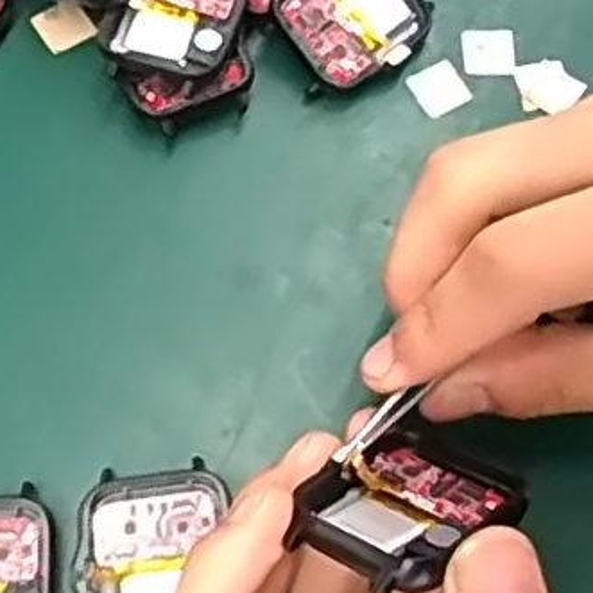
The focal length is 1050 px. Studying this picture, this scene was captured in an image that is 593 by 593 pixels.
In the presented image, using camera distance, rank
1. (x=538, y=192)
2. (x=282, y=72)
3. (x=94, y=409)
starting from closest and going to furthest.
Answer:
1. (x=538, y=192)
2. (x=94, y=409)
3. (x=282, y=72)

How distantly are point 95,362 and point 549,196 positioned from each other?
13.1cm

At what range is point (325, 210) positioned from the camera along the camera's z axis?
0.980 ft

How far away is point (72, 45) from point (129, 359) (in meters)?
0.098

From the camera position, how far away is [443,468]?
23.0cm

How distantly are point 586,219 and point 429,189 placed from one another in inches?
1.41

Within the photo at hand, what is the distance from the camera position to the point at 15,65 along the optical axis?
309 mm

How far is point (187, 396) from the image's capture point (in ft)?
0.930

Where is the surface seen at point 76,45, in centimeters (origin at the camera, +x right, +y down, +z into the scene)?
(-6.6, -7.5, 31.1)

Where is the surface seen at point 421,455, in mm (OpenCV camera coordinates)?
(28, 35, 234)

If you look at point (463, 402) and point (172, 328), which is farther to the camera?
point (172, 328)

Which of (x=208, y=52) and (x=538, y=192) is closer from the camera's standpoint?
(x=538, y=192)

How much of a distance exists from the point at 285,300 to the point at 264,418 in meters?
0.033

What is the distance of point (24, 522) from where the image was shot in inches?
10.37

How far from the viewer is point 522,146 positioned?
0.227m

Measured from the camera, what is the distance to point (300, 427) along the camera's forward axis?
0.283 meters

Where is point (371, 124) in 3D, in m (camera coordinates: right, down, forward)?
(0.022, -0.051, 0.308)

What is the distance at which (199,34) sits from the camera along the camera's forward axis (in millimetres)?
292

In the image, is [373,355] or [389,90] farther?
[389,90]

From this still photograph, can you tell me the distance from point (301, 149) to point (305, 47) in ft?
0.101

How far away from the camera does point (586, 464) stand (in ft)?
0.940

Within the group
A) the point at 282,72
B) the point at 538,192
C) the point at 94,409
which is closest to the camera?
the point at 538,192

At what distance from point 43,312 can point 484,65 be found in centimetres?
15.0
